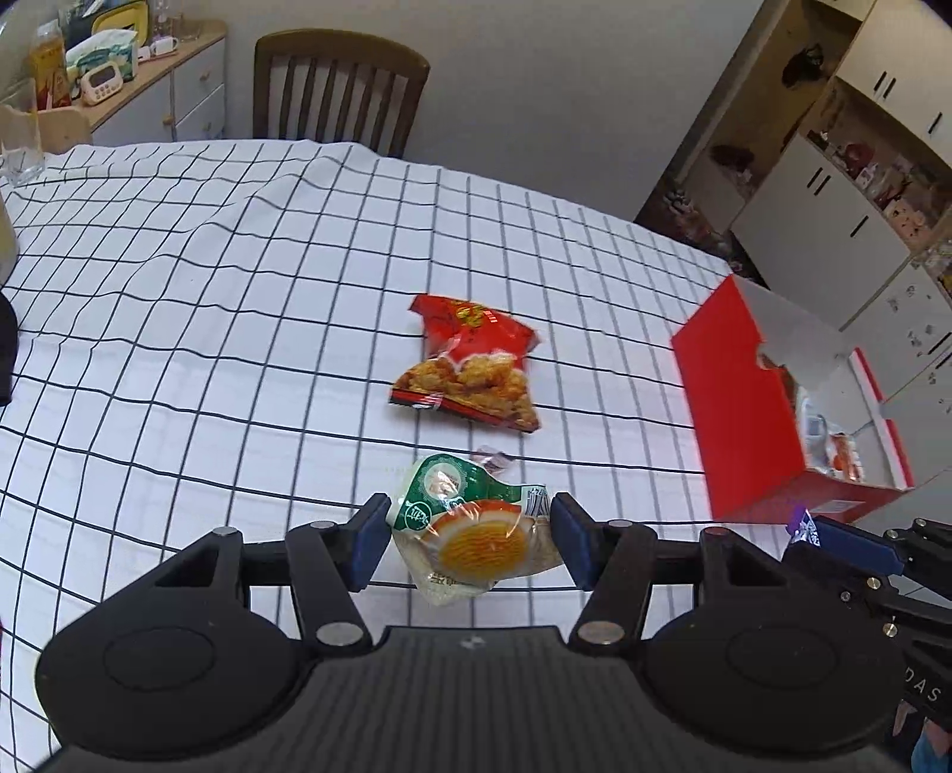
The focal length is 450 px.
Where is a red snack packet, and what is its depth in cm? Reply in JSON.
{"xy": [470, 374], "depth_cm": 28.0}
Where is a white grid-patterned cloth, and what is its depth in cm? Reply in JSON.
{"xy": [219, 331], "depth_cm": 29.9}
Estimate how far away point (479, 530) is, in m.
0.130
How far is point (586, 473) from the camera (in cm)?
32.6
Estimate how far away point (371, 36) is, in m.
0.746
